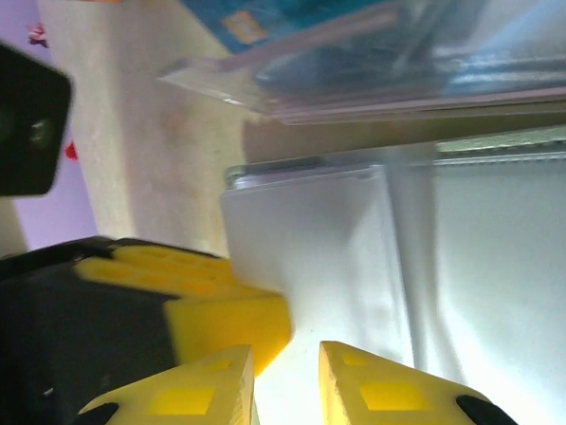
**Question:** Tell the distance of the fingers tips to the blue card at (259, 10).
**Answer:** 3.3 inches

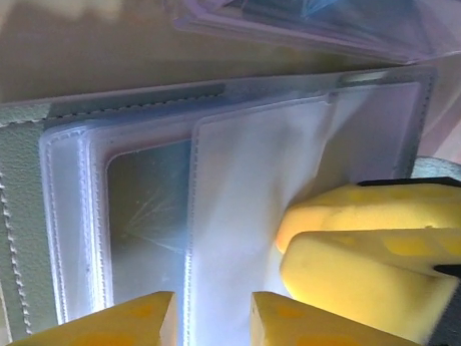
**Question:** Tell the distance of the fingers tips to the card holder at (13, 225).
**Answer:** 1.9 inches

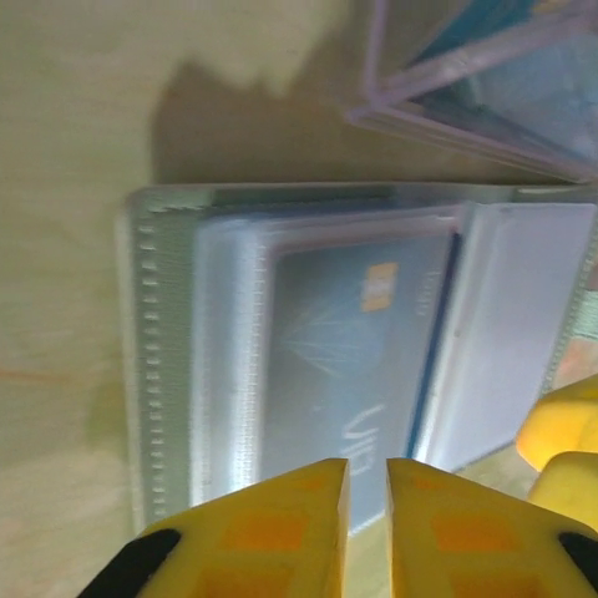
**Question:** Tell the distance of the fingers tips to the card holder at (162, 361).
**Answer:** 1.7 inches

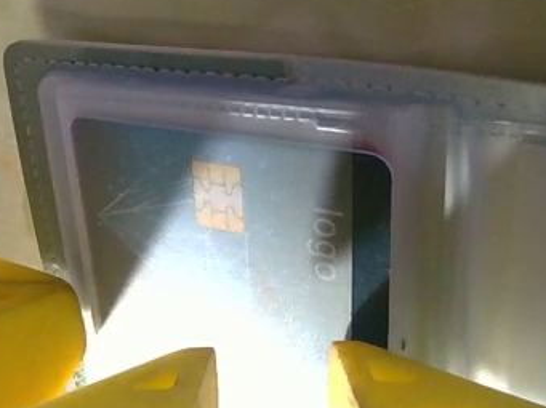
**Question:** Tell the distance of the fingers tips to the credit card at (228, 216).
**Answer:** 1.0 inches

